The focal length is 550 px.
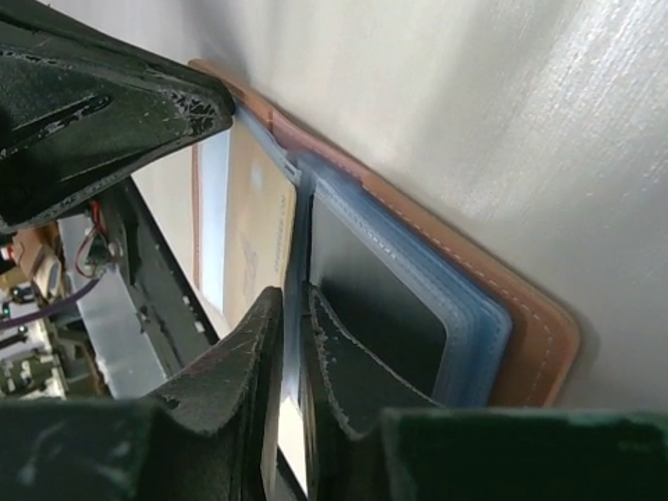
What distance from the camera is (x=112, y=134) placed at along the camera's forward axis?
16.3 centimetres

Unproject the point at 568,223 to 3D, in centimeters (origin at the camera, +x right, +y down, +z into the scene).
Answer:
(3.7, -0.4, 8.8)

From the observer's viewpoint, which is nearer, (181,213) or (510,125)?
(510,125)

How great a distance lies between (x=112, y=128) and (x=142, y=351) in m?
0.344

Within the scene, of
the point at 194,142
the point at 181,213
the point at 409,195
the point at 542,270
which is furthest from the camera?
the point at 181,213

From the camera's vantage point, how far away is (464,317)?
0.334 ft

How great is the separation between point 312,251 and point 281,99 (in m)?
0.044

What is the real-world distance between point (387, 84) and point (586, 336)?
0.202 feet

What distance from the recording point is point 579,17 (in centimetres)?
7.6

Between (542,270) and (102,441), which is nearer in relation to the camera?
(102,441)

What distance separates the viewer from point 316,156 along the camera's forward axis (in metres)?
0.141

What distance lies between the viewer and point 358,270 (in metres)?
0.129

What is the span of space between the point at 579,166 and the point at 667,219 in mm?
14

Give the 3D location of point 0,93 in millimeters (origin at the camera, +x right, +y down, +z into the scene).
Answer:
(-97, -45, 150)

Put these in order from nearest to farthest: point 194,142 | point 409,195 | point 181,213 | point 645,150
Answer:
1. point 645,150
2. point 409,195
3. point 194,142
4. point 181,213

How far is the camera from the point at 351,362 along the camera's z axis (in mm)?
94

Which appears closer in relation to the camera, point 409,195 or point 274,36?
point 409,195

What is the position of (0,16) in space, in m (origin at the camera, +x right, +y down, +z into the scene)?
(-0.094, -0.066, 0.145)

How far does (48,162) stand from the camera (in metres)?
0.166

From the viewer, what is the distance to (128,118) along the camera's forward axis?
160 millimetres

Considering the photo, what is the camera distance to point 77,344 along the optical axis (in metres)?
3.100

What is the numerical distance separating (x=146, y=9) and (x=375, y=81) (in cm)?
15.6

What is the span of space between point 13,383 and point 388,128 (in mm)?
3509
